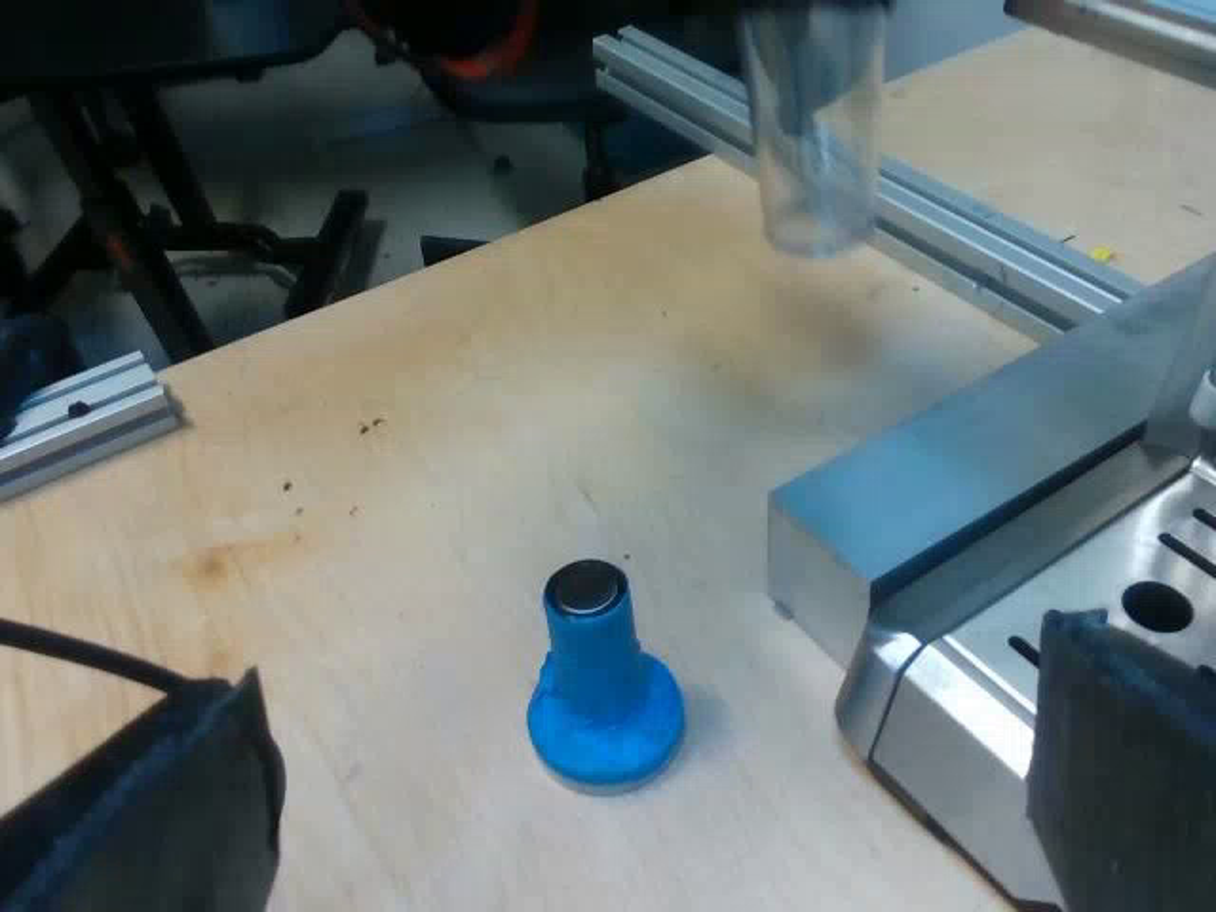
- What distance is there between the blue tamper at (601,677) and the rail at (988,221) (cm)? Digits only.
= 31.0
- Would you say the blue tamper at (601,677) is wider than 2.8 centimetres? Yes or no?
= yes
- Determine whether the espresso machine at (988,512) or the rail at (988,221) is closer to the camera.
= espresso machine
